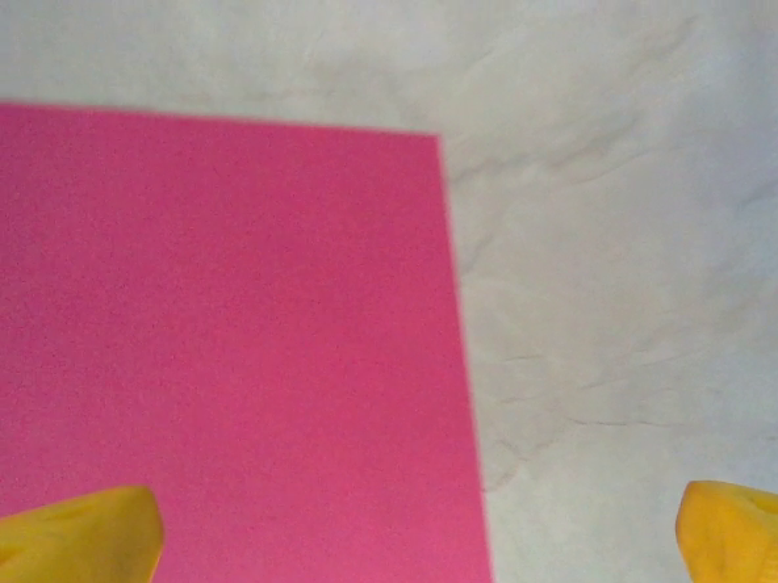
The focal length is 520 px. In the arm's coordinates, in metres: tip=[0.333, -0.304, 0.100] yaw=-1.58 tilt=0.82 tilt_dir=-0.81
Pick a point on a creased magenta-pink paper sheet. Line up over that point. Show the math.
Creased magenta-pink paper sheet: pixel (229, 314)
Where the gripper would land: (259, 452)
Gap right in the picture: about -0.010 m
Gap up in the picture: about 0.041 m
Picture right, in the arm's axes = (cos(yaw), sin(yaw)) = (cos(-1.58), sin(-1.58)) = (-0.009, -1.000)
Picture up, in the arm's axes = (-sin(yaw), cos(yaw)) = (1.000, -0.009)
Move = gap right * picture right + gap up * picture up = -0.010 * (-0.009, -1.000) + 0.041 * (1.000, -0.009) = (0.041, 0.010) m
New position = tip + move = (0.333, -0.304) + (0.041, 0.010) = (0.374, -0.294) m
Length of the move = sqrt(0.041^2 + 0.010^2) = 0.042 m
Already lined up (within 0.02 m)? 0.042 >= 0.02, so no
